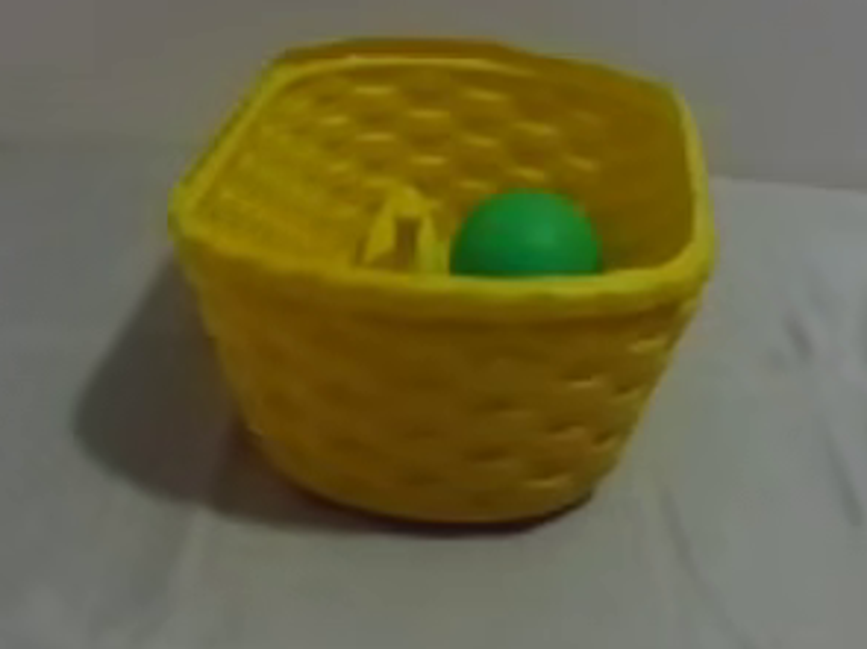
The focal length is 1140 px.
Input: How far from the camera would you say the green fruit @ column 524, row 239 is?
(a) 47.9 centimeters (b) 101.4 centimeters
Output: (a)
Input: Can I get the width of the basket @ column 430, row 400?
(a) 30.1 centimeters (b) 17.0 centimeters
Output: (b)
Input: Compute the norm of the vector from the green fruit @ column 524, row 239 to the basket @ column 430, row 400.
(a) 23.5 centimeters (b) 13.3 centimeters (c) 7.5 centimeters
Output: (b)
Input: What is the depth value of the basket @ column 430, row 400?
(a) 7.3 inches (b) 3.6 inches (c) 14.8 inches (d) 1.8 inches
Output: (c)
